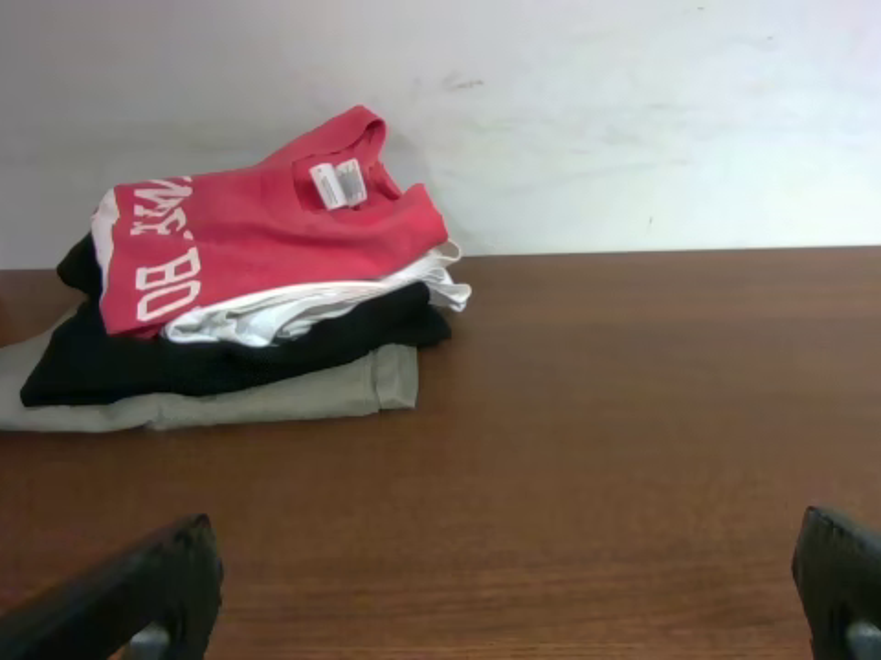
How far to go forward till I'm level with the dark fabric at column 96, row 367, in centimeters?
It's 25.2 cm.
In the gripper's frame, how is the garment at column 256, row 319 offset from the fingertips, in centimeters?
Move 16.8 cm left, 9.3 cm down and 28.2 cm forward.
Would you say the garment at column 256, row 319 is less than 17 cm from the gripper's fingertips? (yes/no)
no
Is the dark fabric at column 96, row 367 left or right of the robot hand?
I'd say left.
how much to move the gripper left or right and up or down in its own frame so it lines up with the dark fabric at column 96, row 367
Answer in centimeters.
Go 26.2 cm left and 11.2 cm down.
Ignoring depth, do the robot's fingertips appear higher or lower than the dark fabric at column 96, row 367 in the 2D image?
In the 2D image, the robot's fingertips appear lower than the dark fabric at column 96, row 367.
